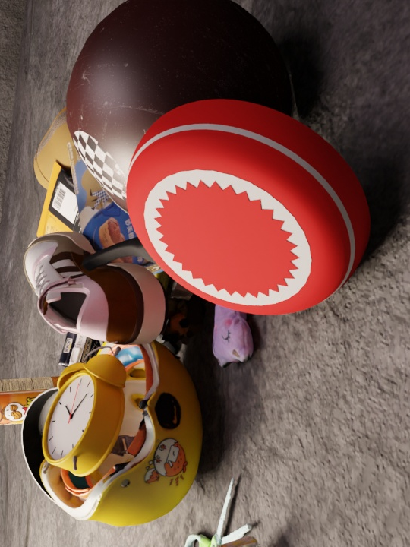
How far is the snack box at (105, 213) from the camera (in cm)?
91.0
